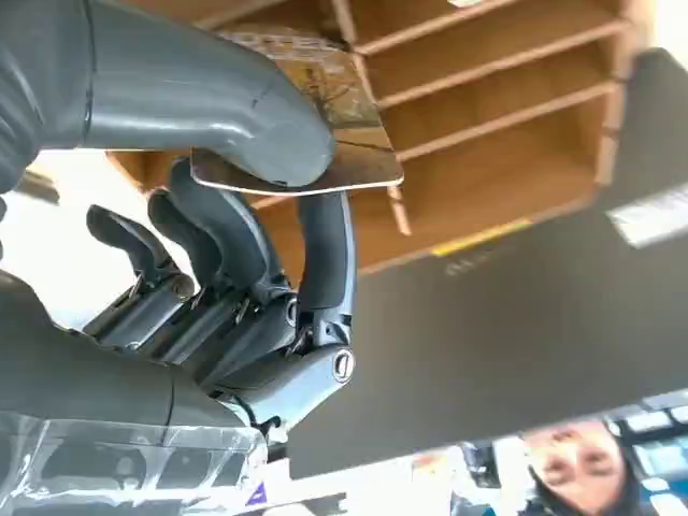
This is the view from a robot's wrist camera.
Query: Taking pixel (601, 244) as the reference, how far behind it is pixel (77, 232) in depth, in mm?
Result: 79 mm
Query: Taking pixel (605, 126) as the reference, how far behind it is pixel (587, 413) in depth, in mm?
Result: 52 mm
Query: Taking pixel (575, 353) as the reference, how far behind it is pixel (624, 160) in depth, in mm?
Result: 47 mm
